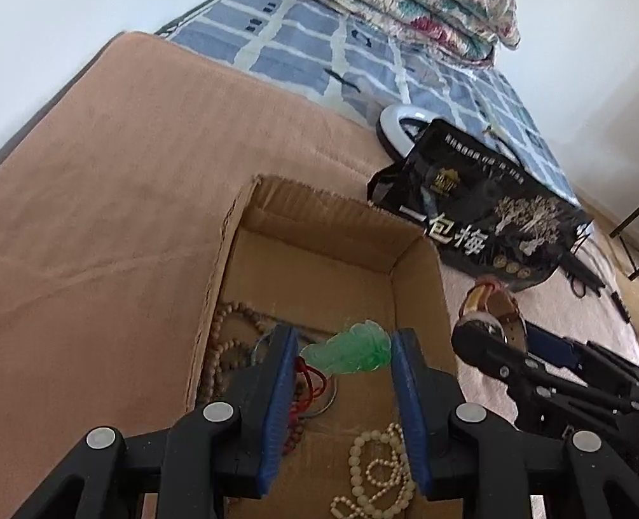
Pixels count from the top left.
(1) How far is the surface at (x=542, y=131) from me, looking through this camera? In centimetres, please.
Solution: Around 161.5 cm
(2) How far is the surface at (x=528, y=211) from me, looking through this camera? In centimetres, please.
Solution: Around 36.7 cm
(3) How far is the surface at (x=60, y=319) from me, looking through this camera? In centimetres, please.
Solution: Around 22.3 cm
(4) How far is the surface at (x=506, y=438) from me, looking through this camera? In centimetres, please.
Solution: Around 6.7 cm
